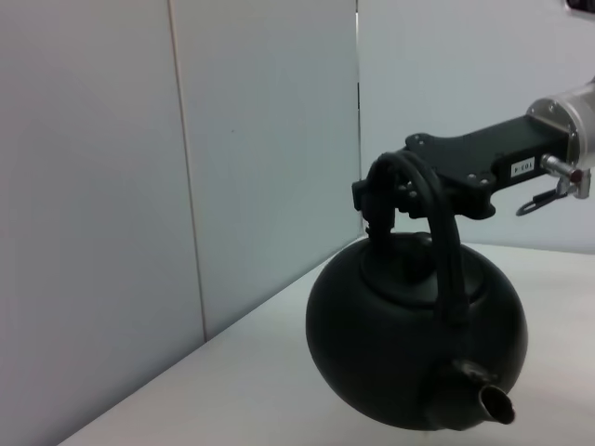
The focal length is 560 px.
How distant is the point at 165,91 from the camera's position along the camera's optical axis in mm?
514

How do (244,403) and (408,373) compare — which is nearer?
(408,373)

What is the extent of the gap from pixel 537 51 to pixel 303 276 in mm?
422

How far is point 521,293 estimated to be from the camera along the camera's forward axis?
0.658 m

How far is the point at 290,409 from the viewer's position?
46.7 cm

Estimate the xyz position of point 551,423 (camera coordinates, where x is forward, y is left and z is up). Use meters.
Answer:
(0.425, -0.193, -0.147)

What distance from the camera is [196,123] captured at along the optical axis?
21.80 inches

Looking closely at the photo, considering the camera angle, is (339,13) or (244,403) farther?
(339,13)

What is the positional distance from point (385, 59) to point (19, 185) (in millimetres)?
587

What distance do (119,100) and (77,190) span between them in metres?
0.084

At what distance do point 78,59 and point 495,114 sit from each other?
567 millimetres

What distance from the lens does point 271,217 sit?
27.10 inches

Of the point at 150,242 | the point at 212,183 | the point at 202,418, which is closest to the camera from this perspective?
the point at 202,418

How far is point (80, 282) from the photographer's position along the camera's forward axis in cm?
45.5

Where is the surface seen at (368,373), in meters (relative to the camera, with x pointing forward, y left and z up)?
(0.293, -0.040, -0.076)

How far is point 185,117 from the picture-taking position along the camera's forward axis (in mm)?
540

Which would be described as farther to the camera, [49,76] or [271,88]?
[271,88]

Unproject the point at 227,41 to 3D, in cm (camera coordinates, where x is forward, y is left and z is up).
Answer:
(58.3, 6.5, 18.9)

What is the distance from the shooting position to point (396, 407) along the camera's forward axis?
0.941 feet

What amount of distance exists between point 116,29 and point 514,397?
0.437 meters

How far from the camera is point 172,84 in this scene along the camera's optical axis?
52.1cm

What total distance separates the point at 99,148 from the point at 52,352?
0.164 m

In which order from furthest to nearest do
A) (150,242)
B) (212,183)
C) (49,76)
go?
(212,183)
(150,242)
(49,76)
